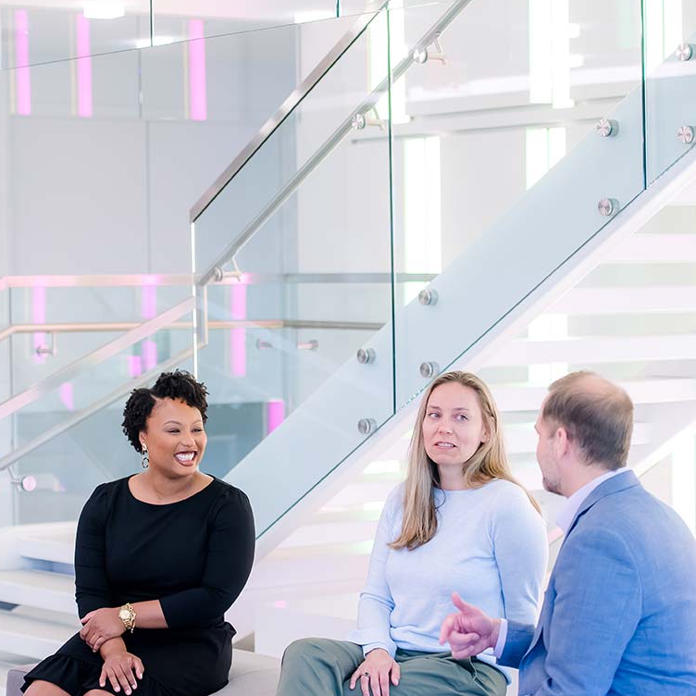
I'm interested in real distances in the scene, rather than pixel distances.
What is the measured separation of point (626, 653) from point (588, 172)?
2.03 m

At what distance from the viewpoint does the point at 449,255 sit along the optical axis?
4.41m

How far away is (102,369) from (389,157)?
69.1 inches

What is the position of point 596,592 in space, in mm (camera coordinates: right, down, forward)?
(406, 400, 2317)

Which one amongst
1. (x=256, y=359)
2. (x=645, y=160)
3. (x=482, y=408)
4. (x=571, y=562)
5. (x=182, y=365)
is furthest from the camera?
(x=182, y=365)

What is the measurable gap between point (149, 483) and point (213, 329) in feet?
4.18

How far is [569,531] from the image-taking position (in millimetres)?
2474

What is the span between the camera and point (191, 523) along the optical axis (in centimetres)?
357

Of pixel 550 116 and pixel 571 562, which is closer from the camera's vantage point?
pixel 571 562

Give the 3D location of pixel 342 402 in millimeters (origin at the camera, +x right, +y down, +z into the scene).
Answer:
(-16, 173, 4529)

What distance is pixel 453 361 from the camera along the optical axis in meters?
4.25

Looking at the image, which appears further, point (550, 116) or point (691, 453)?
point (691, 453)

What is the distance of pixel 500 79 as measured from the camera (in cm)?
440

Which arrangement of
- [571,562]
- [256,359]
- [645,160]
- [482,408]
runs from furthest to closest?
1. [256,359]
2. [645,160]
3. [482,408]
4. [571,562]

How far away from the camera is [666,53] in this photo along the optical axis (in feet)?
12.9

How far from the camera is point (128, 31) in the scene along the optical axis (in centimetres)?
621

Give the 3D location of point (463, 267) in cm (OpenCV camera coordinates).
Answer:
(35, -25, 433)

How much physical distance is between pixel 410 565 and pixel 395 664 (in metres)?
0.24

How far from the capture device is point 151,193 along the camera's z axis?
8585mm

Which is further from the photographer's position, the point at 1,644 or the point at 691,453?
the point at 691,453

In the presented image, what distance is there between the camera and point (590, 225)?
13.3ft

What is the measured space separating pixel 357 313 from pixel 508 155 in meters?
0.69

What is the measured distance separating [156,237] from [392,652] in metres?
5.68
